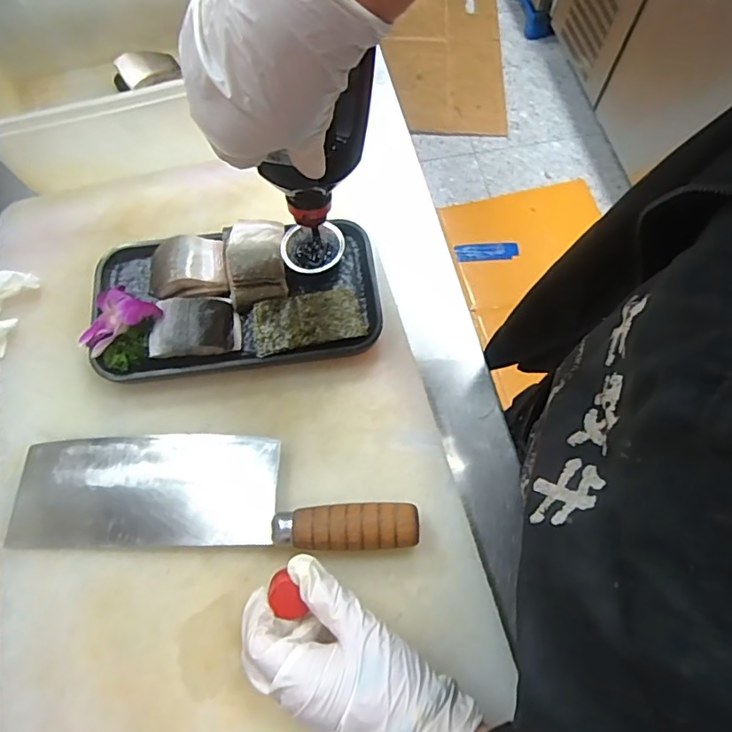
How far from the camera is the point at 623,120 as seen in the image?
1.543 m

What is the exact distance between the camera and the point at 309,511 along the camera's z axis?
0.389 metres

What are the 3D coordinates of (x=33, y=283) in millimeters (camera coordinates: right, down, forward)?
(-295, -73, 473)

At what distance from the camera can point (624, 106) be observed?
1.521m

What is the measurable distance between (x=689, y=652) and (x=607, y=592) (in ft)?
0.114

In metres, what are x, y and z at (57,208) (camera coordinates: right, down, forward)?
(-0.305, -0.155, 0.526)

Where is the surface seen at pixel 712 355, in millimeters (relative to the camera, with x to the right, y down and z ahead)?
(109, -3, 169)

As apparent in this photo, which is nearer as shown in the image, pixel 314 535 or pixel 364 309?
pixel 314 535

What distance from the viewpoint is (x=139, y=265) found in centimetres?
47.3

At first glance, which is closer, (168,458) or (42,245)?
(168,458)

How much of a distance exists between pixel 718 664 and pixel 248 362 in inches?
14.05

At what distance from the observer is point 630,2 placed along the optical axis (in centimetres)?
134.6

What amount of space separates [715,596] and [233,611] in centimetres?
32.7

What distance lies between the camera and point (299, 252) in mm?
474

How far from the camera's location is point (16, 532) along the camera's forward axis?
406 mm

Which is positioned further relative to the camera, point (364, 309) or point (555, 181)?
point (555, 181)

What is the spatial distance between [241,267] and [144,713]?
330 millimetres

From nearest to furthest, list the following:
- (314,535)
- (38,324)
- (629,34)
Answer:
(314,535)
(38,324)
(629,34)

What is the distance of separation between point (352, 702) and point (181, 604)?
15.2cm

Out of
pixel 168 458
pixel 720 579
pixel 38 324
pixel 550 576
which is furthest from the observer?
pixel 38 324

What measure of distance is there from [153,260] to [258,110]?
257 millimetres

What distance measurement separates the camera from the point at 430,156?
1.675m

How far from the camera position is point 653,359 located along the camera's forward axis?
0.194 meters
